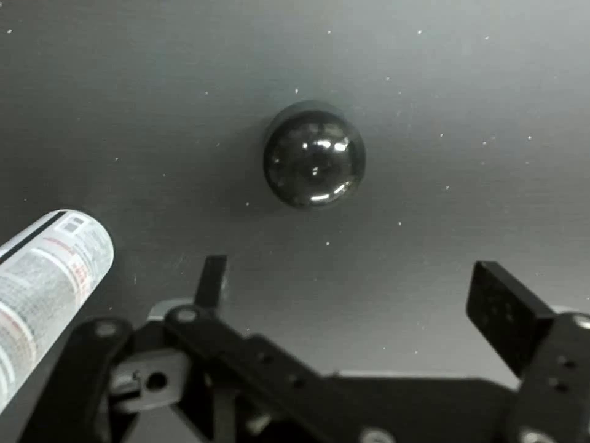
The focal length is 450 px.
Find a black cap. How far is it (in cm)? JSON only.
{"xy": [315, 159], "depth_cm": 21.7}
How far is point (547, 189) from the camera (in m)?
0.27
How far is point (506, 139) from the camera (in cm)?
26.1
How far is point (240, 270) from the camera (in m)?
0.30
